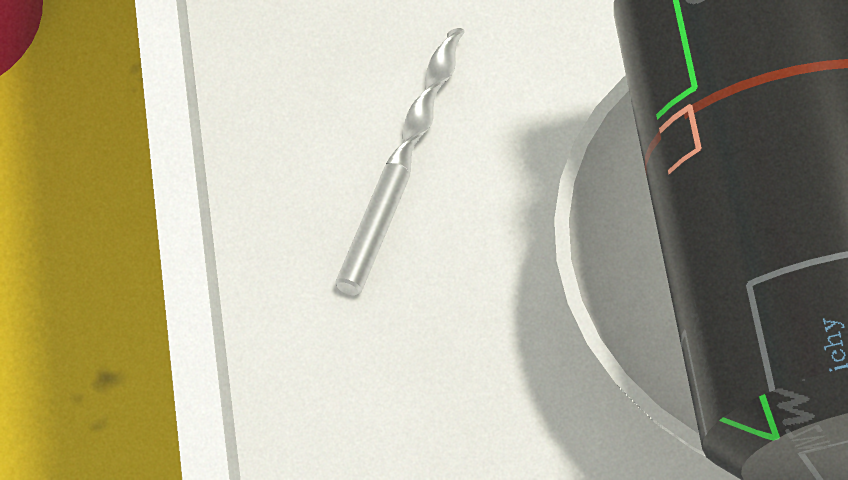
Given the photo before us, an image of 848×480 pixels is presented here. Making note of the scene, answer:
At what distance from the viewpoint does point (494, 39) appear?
525mm

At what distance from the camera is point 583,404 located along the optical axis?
476 millimetres

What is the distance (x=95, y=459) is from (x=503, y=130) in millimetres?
120

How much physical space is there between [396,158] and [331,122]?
0.068ft

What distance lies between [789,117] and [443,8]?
14.7 centimetres

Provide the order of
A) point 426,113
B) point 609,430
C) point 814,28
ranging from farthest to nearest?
1. point 426,113
2. point 609,430
3. point 814,28

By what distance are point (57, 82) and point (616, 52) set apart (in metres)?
0.131

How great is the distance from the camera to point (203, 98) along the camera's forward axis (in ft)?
1.692

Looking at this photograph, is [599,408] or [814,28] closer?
[814,28]

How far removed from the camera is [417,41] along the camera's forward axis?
20.65 inches

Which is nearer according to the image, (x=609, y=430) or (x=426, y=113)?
(x=609, y=430)

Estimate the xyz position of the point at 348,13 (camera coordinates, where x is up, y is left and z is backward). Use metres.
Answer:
(0.054, 0.018, -0.528)

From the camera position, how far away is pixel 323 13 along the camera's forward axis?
1.734 feet

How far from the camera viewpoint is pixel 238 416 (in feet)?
1.554

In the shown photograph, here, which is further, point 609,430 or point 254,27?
point 254,27

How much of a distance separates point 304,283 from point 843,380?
5.82 inches

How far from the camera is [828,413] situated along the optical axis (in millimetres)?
384

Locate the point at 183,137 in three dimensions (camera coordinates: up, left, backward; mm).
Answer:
(17, 40, -370)

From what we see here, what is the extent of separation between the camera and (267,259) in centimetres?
49.4

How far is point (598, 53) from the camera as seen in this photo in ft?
1.716

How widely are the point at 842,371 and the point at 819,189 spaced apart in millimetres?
34

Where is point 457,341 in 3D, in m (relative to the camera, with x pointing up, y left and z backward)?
(-0.022, -0.007, -0.483)

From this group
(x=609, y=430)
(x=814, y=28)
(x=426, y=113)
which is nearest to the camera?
(x=814, y=28)
